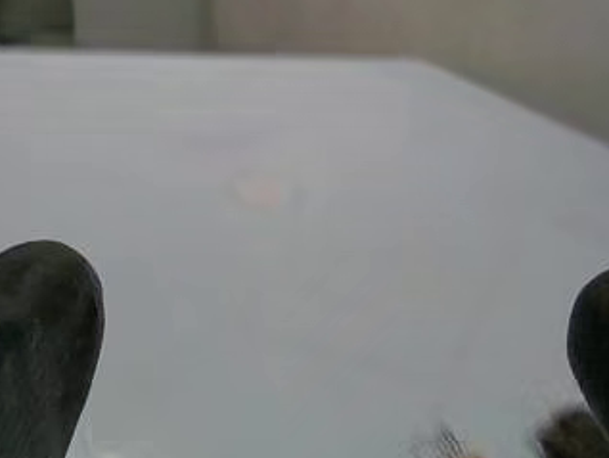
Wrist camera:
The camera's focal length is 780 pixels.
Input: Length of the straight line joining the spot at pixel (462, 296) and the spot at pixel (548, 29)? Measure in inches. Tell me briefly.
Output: Around 24.5 inches.
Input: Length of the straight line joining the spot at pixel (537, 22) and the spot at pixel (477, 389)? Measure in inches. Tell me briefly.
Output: Around 28.4 inches.
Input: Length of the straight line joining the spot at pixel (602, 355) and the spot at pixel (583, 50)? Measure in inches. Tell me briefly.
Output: Around 35.9 inches.
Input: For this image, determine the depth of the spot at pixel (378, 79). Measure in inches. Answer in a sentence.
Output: The spot at pixel (378, 79) sits about 35.6 inches away.
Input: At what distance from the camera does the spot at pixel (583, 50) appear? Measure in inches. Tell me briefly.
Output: Approximately 36.6 inches.
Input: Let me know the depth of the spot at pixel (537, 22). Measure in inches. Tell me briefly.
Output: Estimated at 38.2 inches.
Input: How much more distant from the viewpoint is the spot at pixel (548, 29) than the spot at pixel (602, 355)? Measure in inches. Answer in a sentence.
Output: That's about 33.9 inches.
